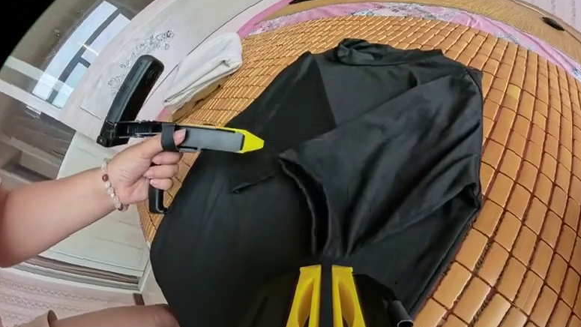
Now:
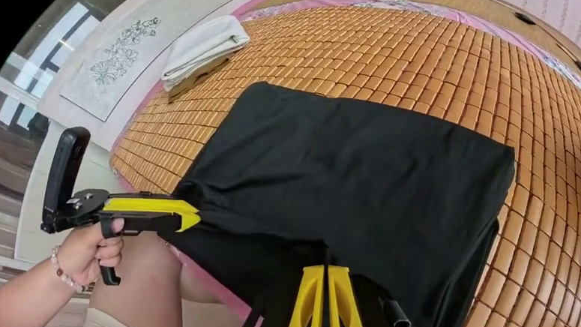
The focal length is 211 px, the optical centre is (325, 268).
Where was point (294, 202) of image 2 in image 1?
[225, 270]
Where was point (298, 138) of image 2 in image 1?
[239, 198]
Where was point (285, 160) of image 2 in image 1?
[225, 223]
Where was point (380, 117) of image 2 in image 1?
[312, 176]
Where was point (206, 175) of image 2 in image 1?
[176, 222]
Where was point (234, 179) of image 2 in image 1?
[192, 233]
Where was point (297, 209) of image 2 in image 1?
[226, 277]
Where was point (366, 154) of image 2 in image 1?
[287, 227]
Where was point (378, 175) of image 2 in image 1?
[290, 255]
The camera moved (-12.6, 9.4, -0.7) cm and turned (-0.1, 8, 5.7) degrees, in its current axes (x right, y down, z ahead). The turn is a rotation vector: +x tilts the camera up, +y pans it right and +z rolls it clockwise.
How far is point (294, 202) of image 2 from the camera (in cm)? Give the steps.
Same point in image 1: (225, 270)
Lens distortion: too large to triangulate
Depth by eye ≈ 24.3 cm
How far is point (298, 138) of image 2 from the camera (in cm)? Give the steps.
Same point in image 1: (239, 198)
Lens distortion: too large to triangulate
Depth by eye ≈ 25.4 cm
